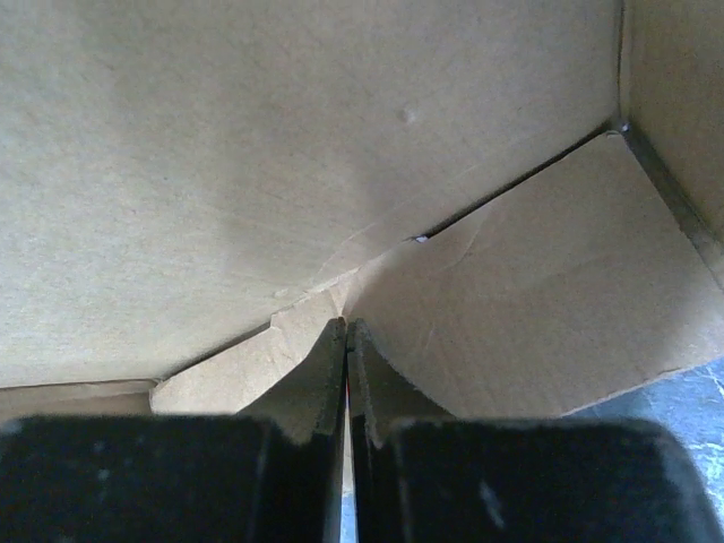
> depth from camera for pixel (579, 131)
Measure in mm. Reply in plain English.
120 mm or so.
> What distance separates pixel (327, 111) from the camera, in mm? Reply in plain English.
Pixel (327, 111) sits about 79 mm away.
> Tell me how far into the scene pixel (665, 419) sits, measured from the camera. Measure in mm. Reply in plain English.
118 mm from the camera.
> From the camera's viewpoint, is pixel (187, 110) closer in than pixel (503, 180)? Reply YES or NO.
YES
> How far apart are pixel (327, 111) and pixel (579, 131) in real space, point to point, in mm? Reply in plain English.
Roughly 72 mm.
